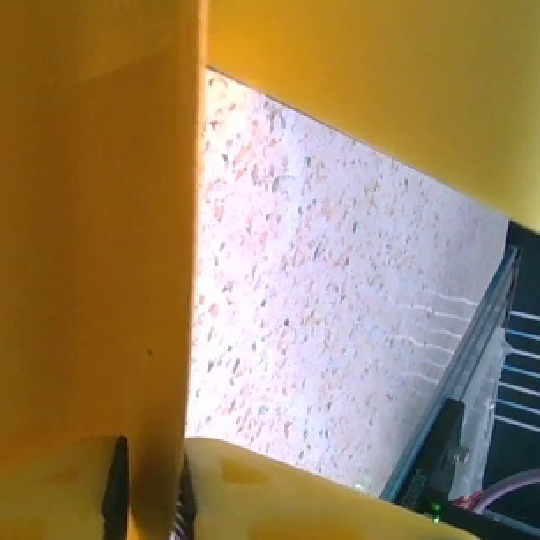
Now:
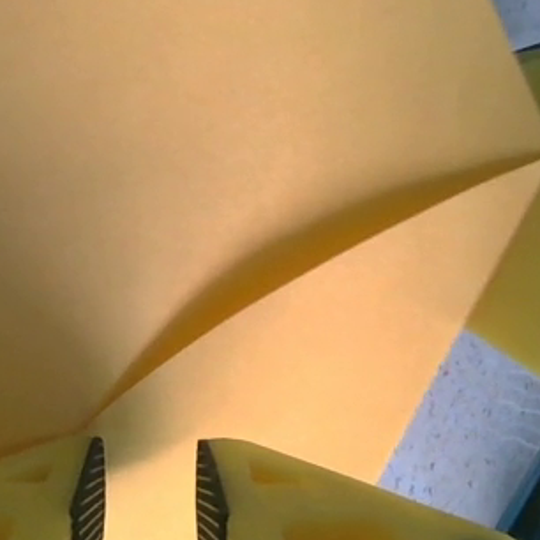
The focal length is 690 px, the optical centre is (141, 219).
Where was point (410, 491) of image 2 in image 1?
[303, 437]
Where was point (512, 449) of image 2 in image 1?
[413, 384]
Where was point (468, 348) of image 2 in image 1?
[368, 269]
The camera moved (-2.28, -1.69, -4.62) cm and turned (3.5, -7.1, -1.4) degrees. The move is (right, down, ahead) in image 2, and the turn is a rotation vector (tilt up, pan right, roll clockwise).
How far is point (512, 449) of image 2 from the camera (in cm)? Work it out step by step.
In image 1: (413, 384)
Lens distortion: small
Without the rotation = (413, 384) rotated by (-3.5, 7.1, 1.4) degrees = (518, 449)
Disparity in x = 518 - 512 = 6 px, too small to triangulate
Estimated depth ≈ 34.6 cm
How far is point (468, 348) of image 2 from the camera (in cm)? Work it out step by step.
In image 1: (368, 269)
Lens distortion: small
Without the rotation = (368, 269) rotated by (-3.5, 7.1, 1.4) degrees = (467, 322)
Disparity in y = 322 - 348 = -26 px
Pixels from centre = 322 - 219 = 103 px
Depth = (focal length × move down - pixels from centre × move ahead) / disparity = (690 × (-1.69) - 103 × (-4.62)) / (-26) = (-1166.1 - (-475.86)) / (-26) = -690.24 / (-26) = 26.5 cm
